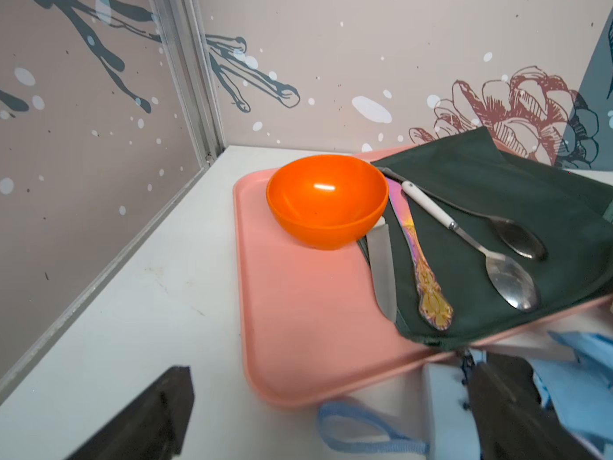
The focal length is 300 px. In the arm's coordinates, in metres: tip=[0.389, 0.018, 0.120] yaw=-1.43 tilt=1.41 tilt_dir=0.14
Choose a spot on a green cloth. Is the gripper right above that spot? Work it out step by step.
Green cloth: pixel (509, 205)
Spot straight below the gripper: below the image
Offset right in the image ≈ 0.190 m
Offset up in the image ≈ 0.210 m
Image right, in the arm's axes = (cos(yaw), sin(yaw)) = (cos(-1.43), sin(-1.43)) = (0.140, -0.990)
Image up, in the arm's axes = (-sin(yaw), cos(yaw)) = (0.990, 0.140)
Move = offset right × image right + offset up × image up = 0.190 × (0.140, -0.990) + 0.210 × (0.990, 0.140) = (0.235, -0.159) m
Goal = tip + move = (0.389, 0.018) + (0.235, -0.159) = (0.624, -0.141) m
Length of the move = √(0.235² + (-0.159)²) = 0.284 m
Lined up (within 0.02 m)? 0.284 ≥ 0.02, so no
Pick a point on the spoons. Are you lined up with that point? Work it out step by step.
Spoons: pixel (509, 280)
Spot straight below the gripper: below the image
Offset right in the image ≈ 0.149 m
Offset up in the image ≈ 0.121 m
Image right, in the arm's axes = (cos(yaw), sin(yaw)) = (cos(-1.43), sin(-1.43)) = (0.140, -0.990)
Image up, in the arm's axes = (-sin(yaw), cos(yaw)) = (0.990, 0.140)
Move = offset right × image right + offset up × image up = 0.149 × (0.140, -0.990) + 0.121 × (0.990, 0.140) = (0.141, -0.131) m
Goal = tip + move = (0.389, 0.018) + (0.141, -0.131) = (0.530, -0.113) m
Length of the move = √(0.141² + (-0.131)²) = 0.192 m
Lined up (within 0.02 m)? 0.192 ≥ 0.02, so no
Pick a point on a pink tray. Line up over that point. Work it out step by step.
Pink tray: pixel (303, 316)
Spot straight below the gripper: below the image
Offset right in the image ≈ -0.023 m
Offset up in the image ≈ 0.096 m
Image right, in the arm's axes = (cos(yaw), sin(yaw)) = (cos(-1.43), sin(-1.43)) = (0.140, -0.990)
Image up, in the arm's axes = (-sin(yaw), cos(yaw)) = (0.990, 0.140)
Move = offset right × image right + offset up × image up = -0.023 × (0.140, -0.990) + 0.096 × (0.990, 0.140) = (0.092, 0.036) m
Goal = tip + move = (0.389, 0.018) + (0.092, 0.036) = (0.481, 0.054) m
Length of the move = √(0.092² + 0.036²) = 0.099 m
Lined up already (within 0.02 m)? 0.099 ≥ 0.02, so no
